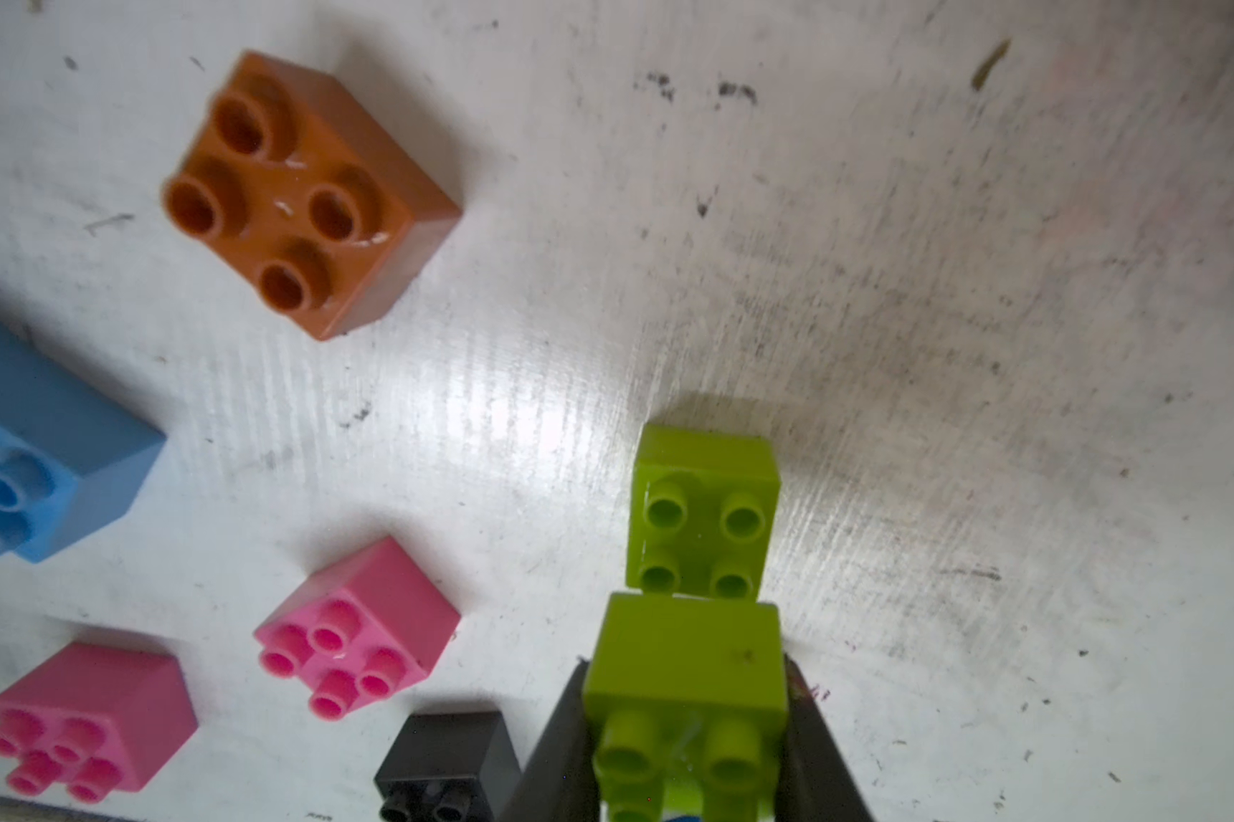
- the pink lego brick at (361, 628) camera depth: 4.6 inches
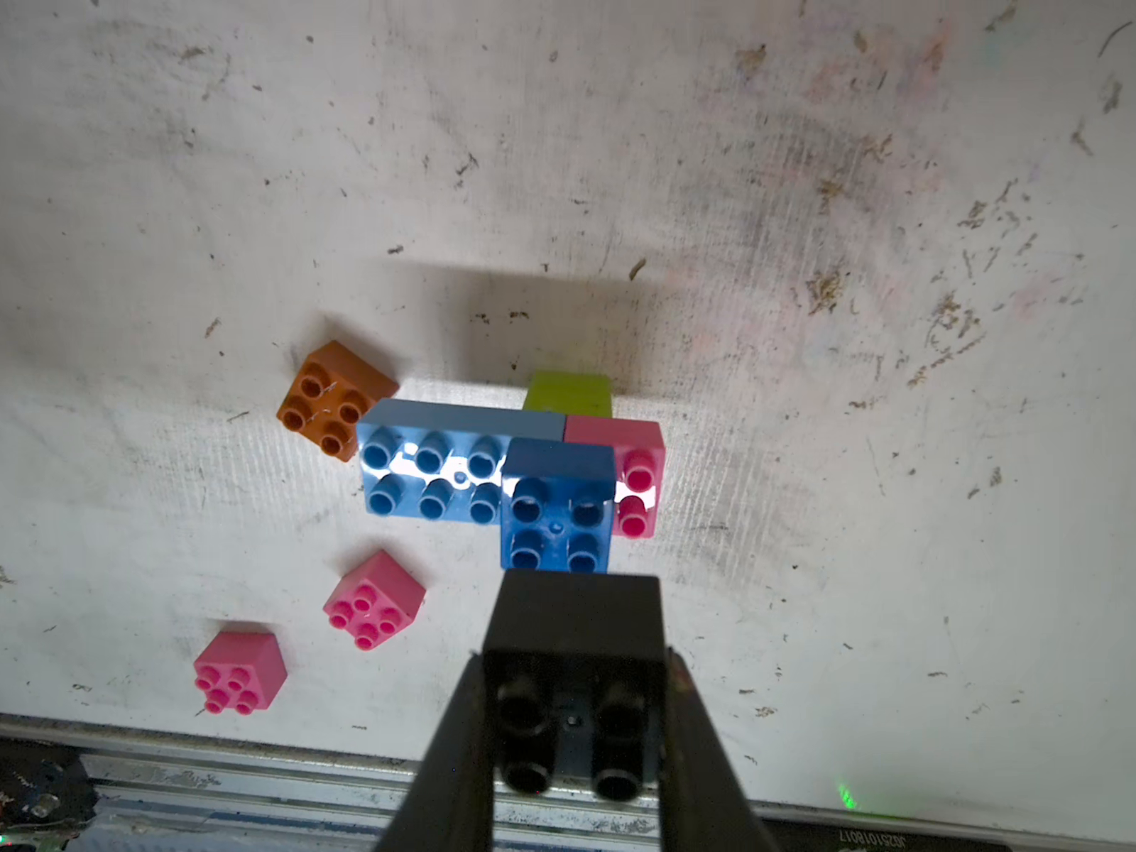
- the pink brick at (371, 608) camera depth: 8.8 inches
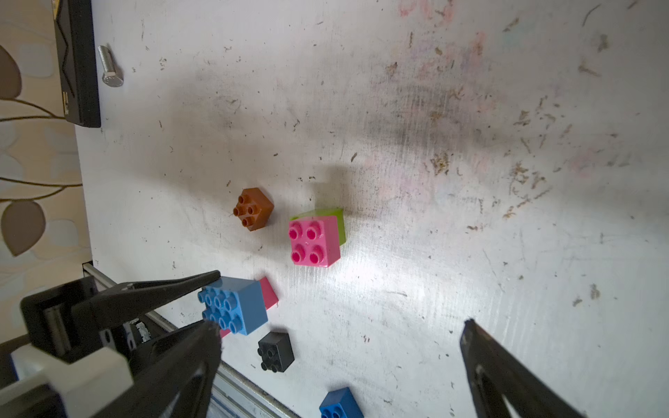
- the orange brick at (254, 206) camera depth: 9.6 inches
